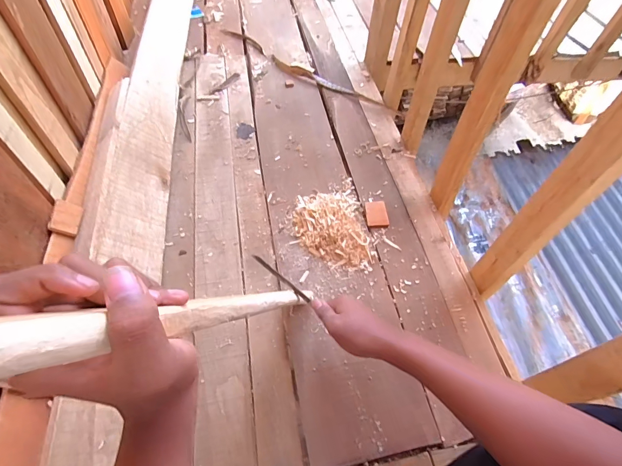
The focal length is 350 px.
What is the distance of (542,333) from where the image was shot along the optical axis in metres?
1.09

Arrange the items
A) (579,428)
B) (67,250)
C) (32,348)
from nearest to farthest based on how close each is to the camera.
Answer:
(32,348), (579,428), (67,250)

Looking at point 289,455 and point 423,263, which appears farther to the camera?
point 423,263

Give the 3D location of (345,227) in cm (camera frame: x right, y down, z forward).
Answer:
(6.8, -1.1, 69.8)

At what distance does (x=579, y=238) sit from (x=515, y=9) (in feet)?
3.87

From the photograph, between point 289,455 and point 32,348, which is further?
point 289,455

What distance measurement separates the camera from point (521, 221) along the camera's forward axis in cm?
54.4

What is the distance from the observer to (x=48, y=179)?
582 mm

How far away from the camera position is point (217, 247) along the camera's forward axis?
68.8 centimetres

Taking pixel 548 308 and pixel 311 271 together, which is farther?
pixel 548 308

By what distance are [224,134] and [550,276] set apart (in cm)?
115.5

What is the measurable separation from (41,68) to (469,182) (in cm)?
130.6

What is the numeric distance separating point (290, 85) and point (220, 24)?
16.63 inches

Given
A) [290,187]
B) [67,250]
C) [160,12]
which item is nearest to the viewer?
[67,250]

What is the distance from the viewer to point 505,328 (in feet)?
3.66

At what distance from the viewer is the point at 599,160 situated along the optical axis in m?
0.41

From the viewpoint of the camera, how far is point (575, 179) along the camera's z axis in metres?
0.45

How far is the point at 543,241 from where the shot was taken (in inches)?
20.55

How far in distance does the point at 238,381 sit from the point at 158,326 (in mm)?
418

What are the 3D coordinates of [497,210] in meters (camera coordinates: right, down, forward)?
(0.684, -0.084, 1.300)

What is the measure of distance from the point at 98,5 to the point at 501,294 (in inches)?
55.92

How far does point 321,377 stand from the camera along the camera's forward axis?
21.66 inches

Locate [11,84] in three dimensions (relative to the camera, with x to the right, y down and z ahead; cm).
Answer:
(-44.5, -22.1, 52.6)
